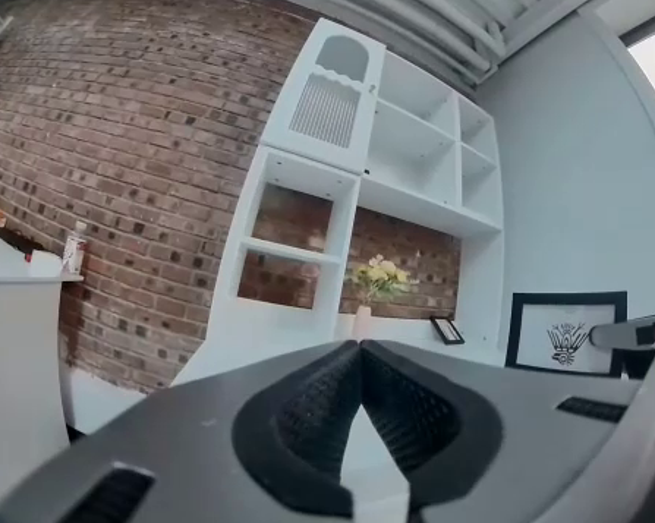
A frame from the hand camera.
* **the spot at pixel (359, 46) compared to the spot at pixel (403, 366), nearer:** The spot at pixel (403, 366).
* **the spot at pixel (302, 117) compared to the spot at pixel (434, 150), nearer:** The spot at pixel (302, 117).
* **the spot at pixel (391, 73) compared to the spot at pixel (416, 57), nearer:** The spot at pixel (391, 73).
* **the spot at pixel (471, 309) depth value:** 34.3 inches.
